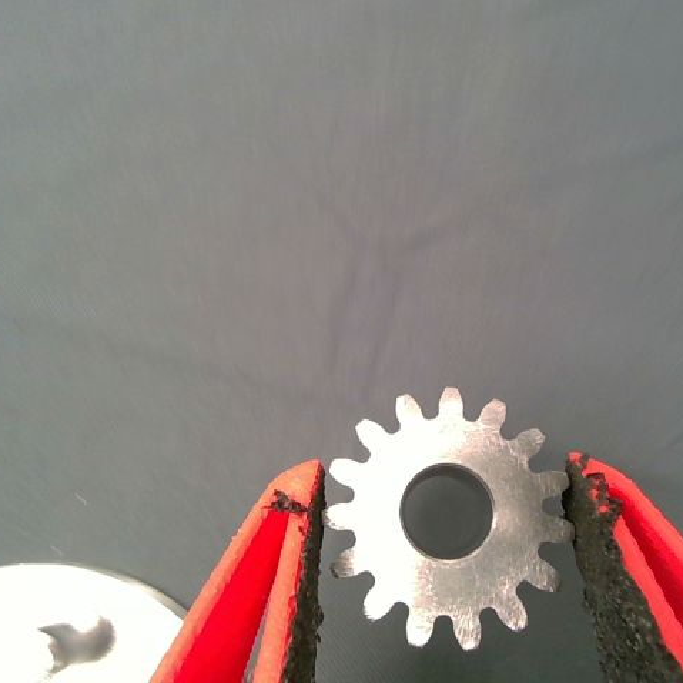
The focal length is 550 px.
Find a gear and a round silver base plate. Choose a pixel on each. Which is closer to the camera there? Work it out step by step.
Gear: at (475, 582), depth ≈ 8.4 cm
Round silver base plate: at (16, 622), depth ≈ 15.6 cm
Depths: 8.4 < 15.6
Closer to the camera: gear
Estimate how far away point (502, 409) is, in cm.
9.2
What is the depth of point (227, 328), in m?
0.18
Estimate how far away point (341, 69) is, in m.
0.20
